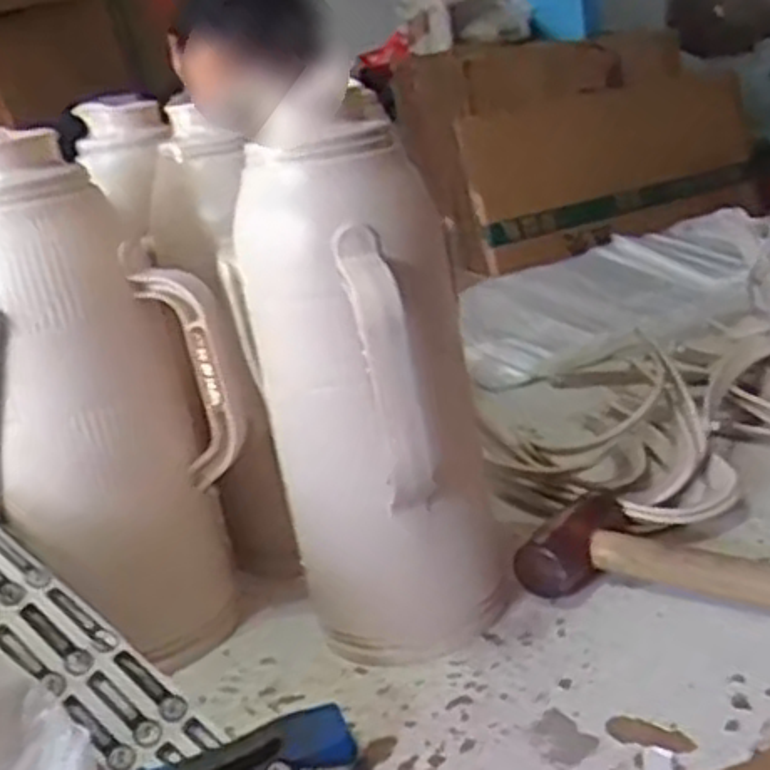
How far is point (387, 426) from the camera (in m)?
0.601
